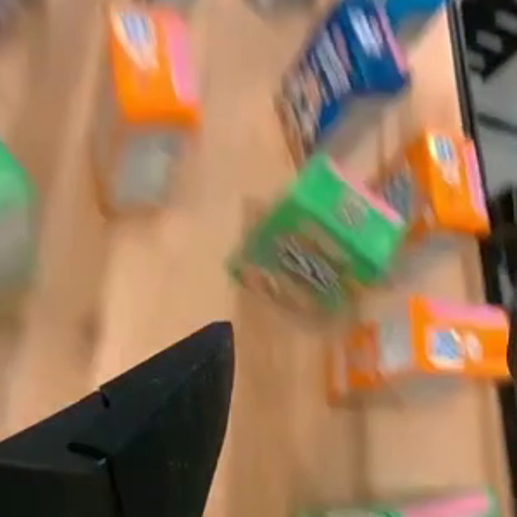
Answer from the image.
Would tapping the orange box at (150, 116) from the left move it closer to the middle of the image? yes
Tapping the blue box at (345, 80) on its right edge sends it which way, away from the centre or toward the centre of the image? toward the centre
